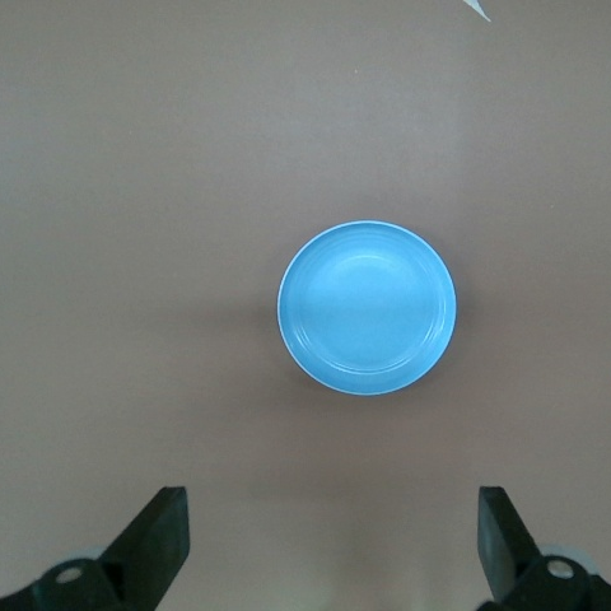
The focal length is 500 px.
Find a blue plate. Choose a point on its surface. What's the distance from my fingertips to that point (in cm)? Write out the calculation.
Where the fingertips would meet: pixel (334, 497), depth ≈ 16.4 cm
Blue plate: pixel (367, 309), depth ≈ 56.5 cm
Forward = object depth - fingertip depth = 56.5 - 16.4 = 40.1 cm
Right of the fingertips ≈ 1.2 cm
Down from the fingertips ≈ -6.3 cm
Straight-line distance = sqrt(forward^2 + right^2 + down^2) = sqrt(40.1^2 + 1.2^2 + (-6.3)^2) = 40.6 cm
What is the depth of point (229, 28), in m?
0.509
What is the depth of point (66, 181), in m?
0.535
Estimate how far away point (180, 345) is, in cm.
57.7
